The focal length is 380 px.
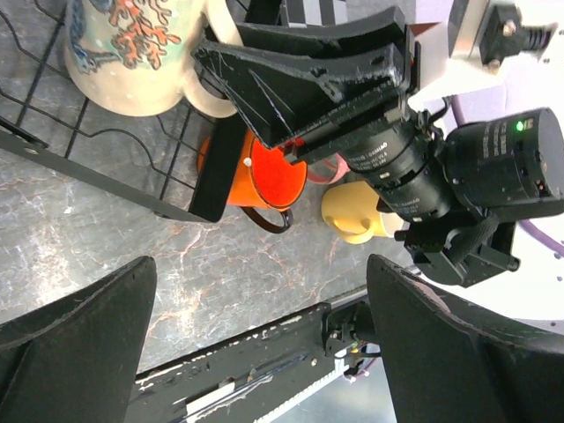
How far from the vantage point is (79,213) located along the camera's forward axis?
31.2 cm

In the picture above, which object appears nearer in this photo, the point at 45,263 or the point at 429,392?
the point at 429,392

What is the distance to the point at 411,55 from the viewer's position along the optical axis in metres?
0.222

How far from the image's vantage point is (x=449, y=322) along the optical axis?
8.4 cm

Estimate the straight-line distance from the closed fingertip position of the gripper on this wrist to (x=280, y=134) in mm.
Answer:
129

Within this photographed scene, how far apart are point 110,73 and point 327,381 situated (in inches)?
21.65

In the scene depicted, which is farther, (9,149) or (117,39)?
(9,149)

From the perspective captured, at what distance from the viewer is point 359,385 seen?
700mm

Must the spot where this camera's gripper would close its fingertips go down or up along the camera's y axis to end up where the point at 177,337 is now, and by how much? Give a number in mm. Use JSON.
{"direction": "down", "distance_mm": 112}

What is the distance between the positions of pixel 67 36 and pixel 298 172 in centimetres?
23.6

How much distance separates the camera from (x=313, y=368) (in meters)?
0.579

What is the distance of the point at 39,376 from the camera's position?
0.227ft

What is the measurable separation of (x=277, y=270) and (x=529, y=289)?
551 millimetres

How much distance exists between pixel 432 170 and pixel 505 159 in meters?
0.049

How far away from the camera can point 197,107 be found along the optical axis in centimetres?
27.7

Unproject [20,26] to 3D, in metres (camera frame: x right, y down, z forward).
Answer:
(-0.195, -0.138, 0.273)

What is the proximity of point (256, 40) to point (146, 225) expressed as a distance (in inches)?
8.07

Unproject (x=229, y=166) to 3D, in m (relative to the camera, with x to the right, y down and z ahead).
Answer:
(-0.049, -0.041, 0.353)

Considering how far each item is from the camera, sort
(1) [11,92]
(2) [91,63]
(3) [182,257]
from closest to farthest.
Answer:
(2) [91,63], (1) [11,92], (3) [182,257]

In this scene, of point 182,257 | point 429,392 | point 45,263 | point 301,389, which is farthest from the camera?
point 301,389

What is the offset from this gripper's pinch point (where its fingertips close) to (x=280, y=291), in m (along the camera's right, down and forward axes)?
(0.007, 0.089, 0.370)

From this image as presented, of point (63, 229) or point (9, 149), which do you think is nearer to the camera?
point (9, 149)

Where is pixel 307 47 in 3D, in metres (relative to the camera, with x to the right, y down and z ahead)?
(0.015, -0.103, 0.239)

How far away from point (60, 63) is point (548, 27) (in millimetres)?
322

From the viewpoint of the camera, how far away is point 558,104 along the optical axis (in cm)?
71.9

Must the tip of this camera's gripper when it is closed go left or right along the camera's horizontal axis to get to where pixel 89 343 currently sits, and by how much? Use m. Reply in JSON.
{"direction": "left", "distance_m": 0.038}

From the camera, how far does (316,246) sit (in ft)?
1.899
